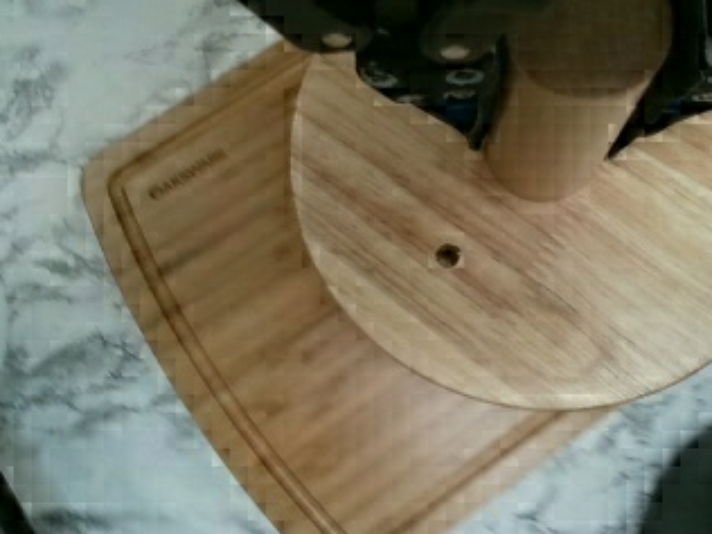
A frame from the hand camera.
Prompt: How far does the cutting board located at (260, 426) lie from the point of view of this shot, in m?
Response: 0.395

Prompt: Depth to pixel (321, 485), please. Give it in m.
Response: 0.390

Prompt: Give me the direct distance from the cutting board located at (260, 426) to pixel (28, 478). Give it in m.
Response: 0.140

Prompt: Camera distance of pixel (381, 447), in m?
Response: 0.391

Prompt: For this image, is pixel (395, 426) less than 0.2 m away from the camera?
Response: No.

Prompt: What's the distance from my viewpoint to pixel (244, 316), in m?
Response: 0.403

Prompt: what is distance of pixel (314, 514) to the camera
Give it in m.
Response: 0.388

